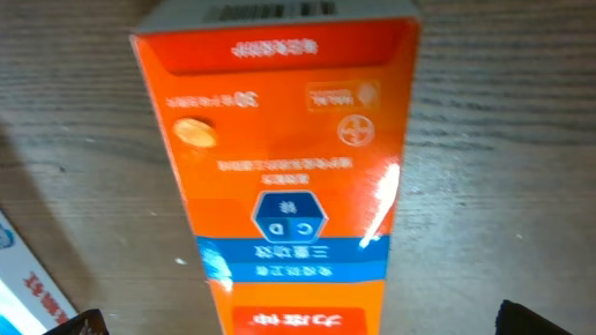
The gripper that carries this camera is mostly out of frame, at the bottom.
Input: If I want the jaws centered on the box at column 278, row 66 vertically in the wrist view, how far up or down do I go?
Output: 61 millimeters up
